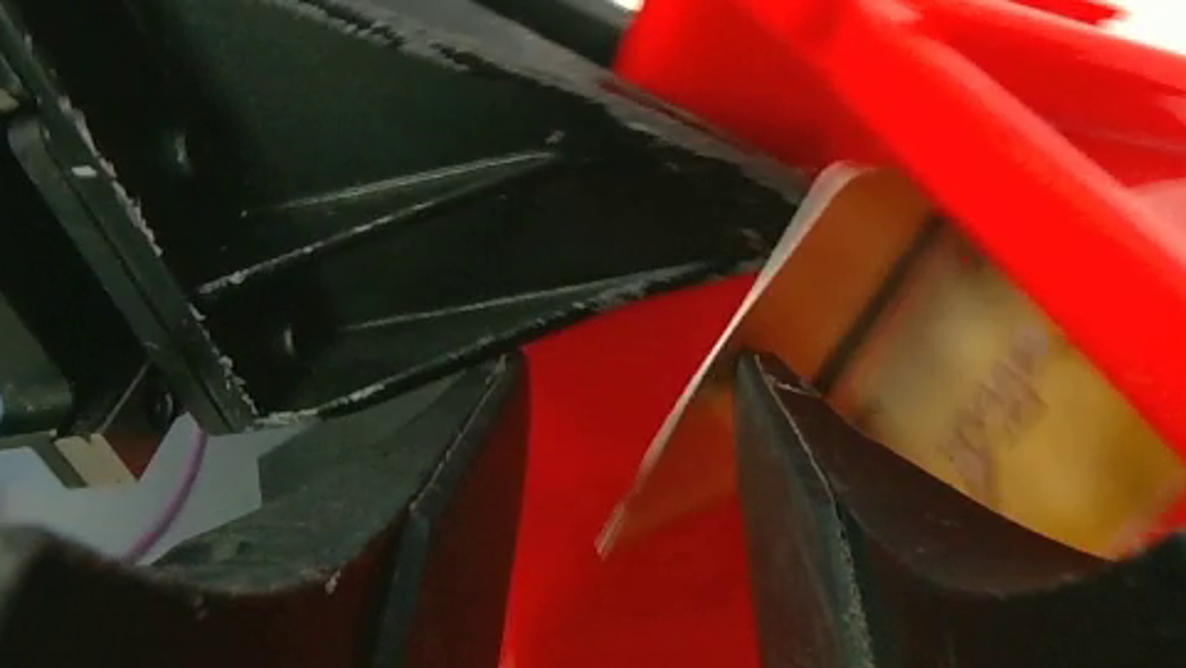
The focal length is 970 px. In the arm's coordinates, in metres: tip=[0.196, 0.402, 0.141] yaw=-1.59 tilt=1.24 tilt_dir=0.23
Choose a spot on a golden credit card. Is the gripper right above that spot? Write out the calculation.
Golden credit card: at (876, 299)
Where the gripper would land: (655, 381)
Gap right in the image ≈ 0.035 m
Gap up in the image ≈ 0.010 m
Image right, in the arm's axes = (cos(yaw), sin(yaw)) = (cos(-1.59), sin(-1.59)) = (-0.019, -1.000)
Image up, in the arm's axes = (-sin(yaw), cos(yaw)) = (1.000, -0.019)
Move = gap right × image right + gap up × image up = 0.035 × (-0.019, -1.000) + 0.010 × (1.000, -0.019) = (0.009, -0.035) m
Goal = tip + move = (0.196, 0.402) + (0.009, -0.035) = (0.205, 0.367) m
Length of the move = √(0.009² + (-0.035)²) = 0.036 m
Lined up (within 0.02 m)? 0.036 ≥ 0.02, so no
